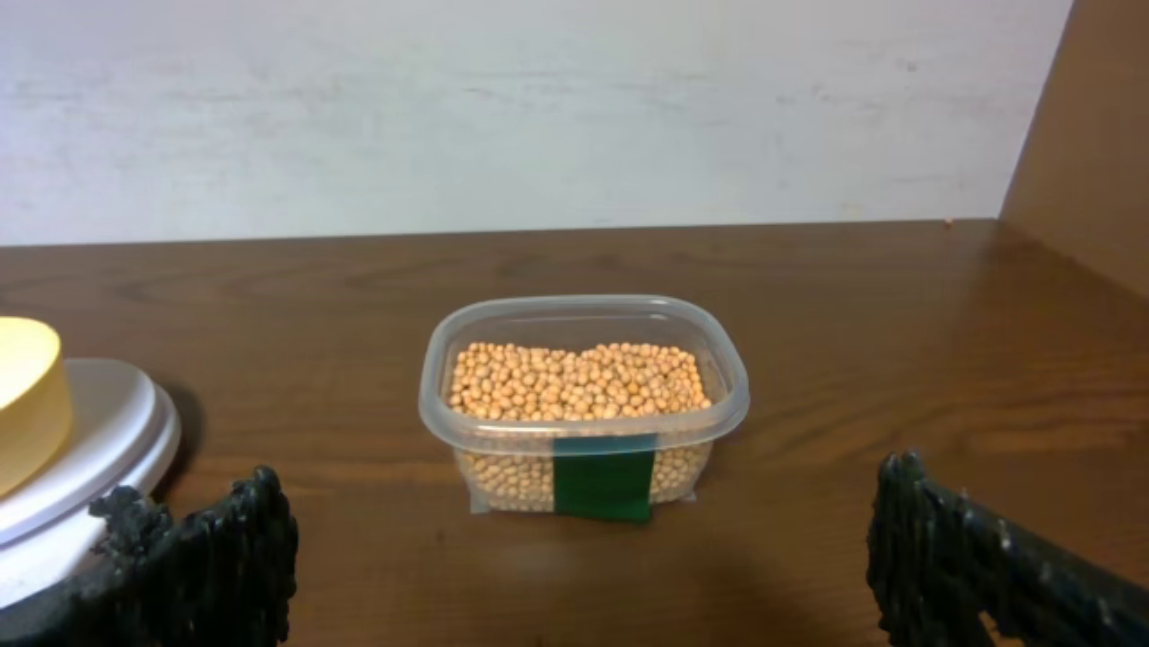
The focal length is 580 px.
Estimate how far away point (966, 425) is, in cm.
35.6
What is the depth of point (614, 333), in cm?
34.8
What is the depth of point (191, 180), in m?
0.560
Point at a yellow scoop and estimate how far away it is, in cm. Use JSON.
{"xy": [33, 380], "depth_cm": 26.0}
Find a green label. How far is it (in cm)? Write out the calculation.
Position in the image: (600, 477)
Edges: (554, 471), (651, 478)
Size in the image = √((651 - 554)² + (478 - 471)²) = 97 px
True size ≈ 4.6 cm
Distance from the camera = focal length × true size / size in the image = 580 × 4.6 / 97 = 27.5 cm
